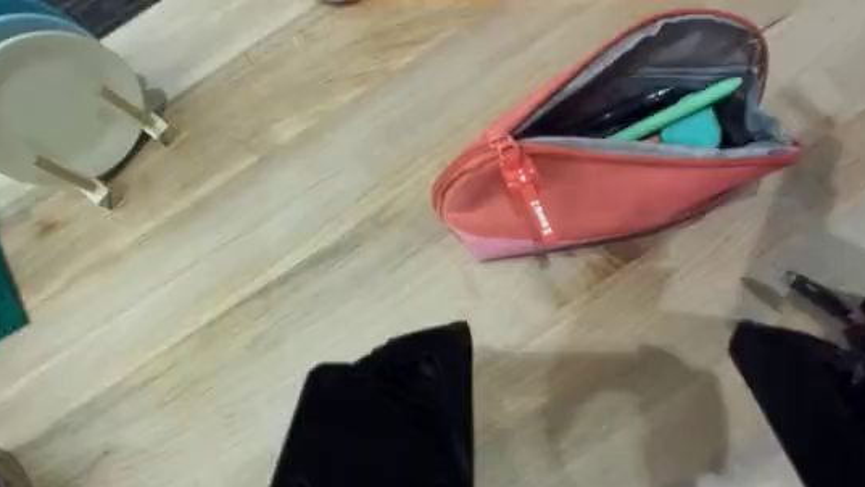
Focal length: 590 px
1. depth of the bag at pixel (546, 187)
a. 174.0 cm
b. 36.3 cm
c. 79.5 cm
b. 36.3 cm
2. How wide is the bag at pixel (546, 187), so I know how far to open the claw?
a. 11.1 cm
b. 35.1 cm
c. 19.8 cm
a. 11.1 cm
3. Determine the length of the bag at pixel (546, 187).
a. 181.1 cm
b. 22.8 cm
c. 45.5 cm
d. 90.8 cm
b. 22.8 cm
